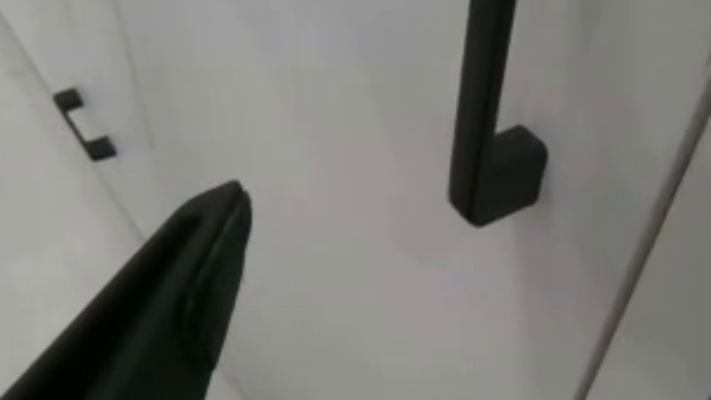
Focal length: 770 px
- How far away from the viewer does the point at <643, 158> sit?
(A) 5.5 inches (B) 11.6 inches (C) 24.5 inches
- A
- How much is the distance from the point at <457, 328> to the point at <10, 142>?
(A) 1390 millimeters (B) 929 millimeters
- B
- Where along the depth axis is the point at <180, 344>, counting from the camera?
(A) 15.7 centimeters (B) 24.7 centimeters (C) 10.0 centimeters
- C
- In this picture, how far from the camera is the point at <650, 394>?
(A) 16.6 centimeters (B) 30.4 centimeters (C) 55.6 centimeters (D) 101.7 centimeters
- A
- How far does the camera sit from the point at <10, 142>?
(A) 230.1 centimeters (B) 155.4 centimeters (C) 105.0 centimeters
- C
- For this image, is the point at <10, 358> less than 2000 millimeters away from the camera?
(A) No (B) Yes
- B
